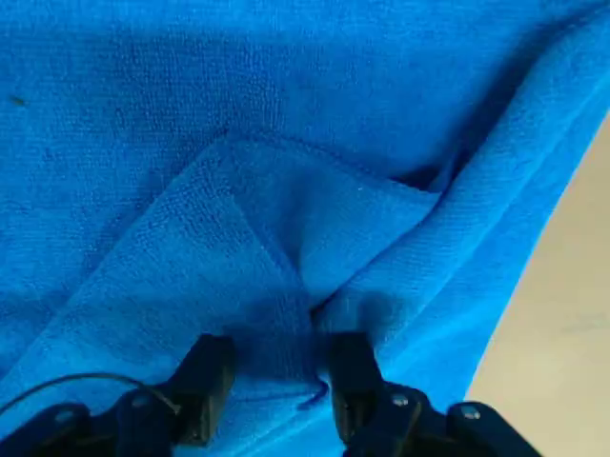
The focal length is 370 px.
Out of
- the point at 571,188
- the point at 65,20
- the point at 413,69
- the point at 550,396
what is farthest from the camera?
the point at 550,396

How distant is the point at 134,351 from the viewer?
0.166 metres

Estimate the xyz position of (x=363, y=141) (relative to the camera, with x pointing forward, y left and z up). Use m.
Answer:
(0.147, -0.022, 0.036)

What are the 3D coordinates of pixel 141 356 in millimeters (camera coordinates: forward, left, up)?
(168, 76, -57)

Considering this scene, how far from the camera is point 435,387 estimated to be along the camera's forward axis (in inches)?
8.95

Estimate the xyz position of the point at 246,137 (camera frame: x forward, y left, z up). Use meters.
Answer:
(0.137, 0.023, 0.035)

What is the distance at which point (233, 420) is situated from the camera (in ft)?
0.592

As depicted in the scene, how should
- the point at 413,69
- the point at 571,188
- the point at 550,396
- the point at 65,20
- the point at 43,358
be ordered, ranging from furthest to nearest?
the point at 550,396 > the point at 571,188 > the point at 43,358 > the point at 413,69 > the point at 65,20

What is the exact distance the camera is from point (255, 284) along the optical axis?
6.22 inches

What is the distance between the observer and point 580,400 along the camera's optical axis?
0.283 m

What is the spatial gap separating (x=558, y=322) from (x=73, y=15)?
0.945 ft

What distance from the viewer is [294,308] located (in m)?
0.163

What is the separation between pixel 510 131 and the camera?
13.8 cm

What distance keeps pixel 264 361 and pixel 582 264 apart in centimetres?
18.9

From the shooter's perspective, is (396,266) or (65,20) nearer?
(65,20)

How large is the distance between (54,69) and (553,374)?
33.0 centimetres

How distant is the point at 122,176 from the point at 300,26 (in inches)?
3.29

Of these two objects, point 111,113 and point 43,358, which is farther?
point 43,358

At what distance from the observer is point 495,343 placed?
0.756ft

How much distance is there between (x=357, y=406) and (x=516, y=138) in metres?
0.112

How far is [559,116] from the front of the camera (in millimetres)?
136

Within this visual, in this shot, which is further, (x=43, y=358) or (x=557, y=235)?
(x=557, y=235)

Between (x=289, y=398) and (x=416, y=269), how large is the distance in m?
0.086
